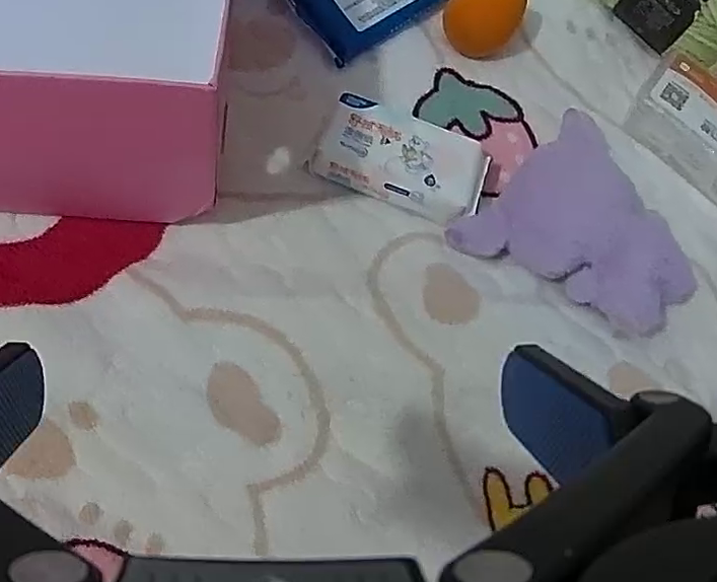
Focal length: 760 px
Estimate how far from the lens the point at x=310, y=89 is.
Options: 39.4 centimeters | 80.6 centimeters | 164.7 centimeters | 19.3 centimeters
39.4 centimeters
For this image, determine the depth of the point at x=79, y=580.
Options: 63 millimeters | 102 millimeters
63 millimeters
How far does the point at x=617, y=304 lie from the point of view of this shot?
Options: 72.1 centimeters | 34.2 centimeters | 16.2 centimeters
34.2 centimeters
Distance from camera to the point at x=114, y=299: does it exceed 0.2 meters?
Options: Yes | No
Yes
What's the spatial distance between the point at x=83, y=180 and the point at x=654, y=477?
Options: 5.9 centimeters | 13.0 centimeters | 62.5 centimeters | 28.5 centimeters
28.5 centimeters
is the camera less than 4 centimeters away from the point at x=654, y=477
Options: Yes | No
No
